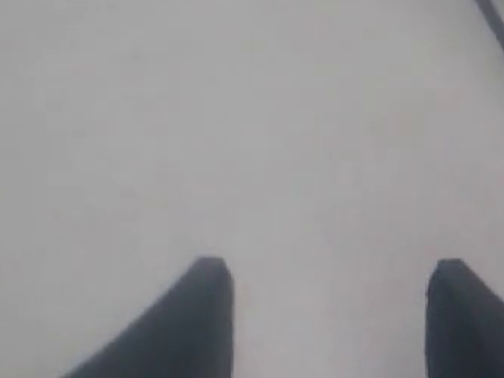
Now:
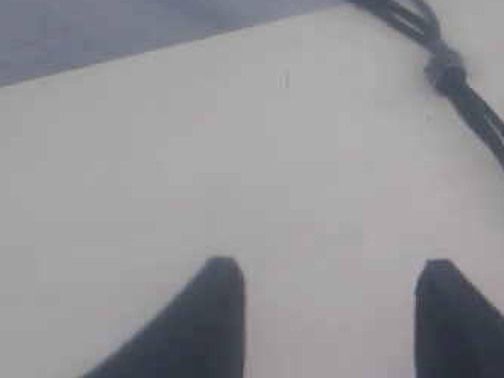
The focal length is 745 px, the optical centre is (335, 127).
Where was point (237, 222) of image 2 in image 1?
[113, 38]
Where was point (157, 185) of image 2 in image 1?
out of view
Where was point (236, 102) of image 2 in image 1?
out of view
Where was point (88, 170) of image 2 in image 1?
out of view
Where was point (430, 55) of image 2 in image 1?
out of view
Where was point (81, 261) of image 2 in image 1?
out of view
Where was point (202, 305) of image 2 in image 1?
on the gripper
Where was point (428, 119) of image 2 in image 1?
out of view
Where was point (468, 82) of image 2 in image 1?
out of view
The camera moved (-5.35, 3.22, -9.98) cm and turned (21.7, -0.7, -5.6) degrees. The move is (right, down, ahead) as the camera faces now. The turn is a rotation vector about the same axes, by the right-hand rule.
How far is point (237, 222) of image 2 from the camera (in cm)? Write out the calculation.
In image 1: (113, 38)
Lens distortion: small
Corrected for the turn = (113, 38) rotated by (-21.7, 0.7, 5.6) degrees = (114, 303)
Shift in x = 114 - 237 = -123 px
Pixels from centre = 114 - 335 = -221 px
Depth = (focal length × move right - pixels from centre × move ahead) / shift = (745 × (-5.35) - (-221) × (-9.98)) / (-123) = (-3985.75 - 2205.58) / (-123) = -6191.33 / (-123) = 50.3 cm
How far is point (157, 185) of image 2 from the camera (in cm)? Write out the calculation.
In image 1: out of view, so can't triangulate
Estimated depth ≈ 53.6 cm
